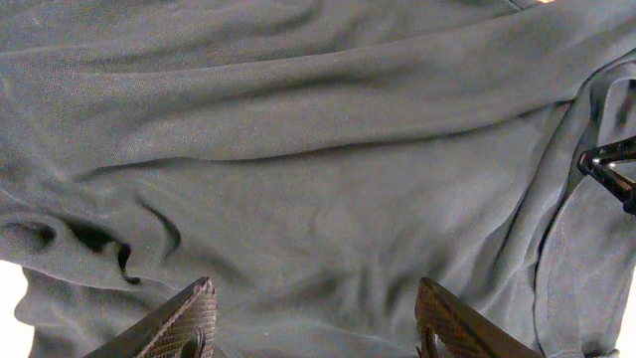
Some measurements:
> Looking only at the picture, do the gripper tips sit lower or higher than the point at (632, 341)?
higher
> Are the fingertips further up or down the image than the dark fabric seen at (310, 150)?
down
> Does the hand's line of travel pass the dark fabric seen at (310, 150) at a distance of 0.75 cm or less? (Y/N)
N
